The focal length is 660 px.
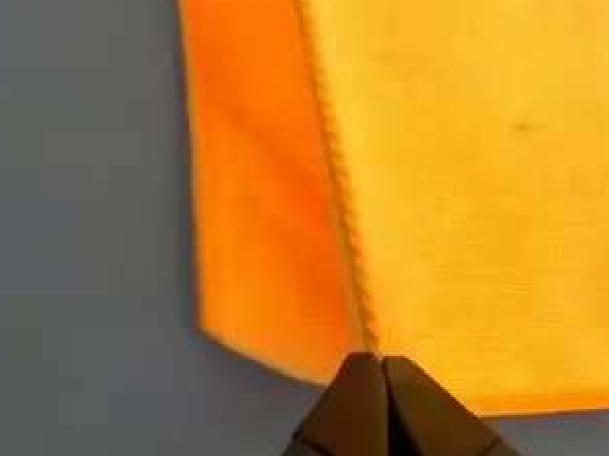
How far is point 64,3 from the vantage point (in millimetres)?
179

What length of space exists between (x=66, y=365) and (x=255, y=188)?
0.217ft

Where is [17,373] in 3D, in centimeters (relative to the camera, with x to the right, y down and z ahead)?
(-7.1, 3.6, 15.9)

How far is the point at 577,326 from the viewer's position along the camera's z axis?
0.613ft

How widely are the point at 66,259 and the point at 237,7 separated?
0.082 meters

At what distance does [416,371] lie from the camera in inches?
3.78

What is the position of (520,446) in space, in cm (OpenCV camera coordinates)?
(6.3, 6.4, 18.6)

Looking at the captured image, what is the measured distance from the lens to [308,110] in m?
0.180

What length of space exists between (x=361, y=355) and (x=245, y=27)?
0.367 feet

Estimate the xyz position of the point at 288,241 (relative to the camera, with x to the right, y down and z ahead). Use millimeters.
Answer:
(-4, 4, 175)

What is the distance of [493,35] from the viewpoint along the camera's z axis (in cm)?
19.5

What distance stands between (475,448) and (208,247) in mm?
114

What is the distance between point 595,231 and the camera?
7.64 inches

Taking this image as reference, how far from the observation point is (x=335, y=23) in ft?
0.601

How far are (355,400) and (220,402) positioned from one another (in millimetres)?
93

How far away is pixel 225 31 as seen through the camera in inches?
7.20

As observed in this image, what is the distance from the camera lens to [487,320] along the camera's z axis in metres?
0.179
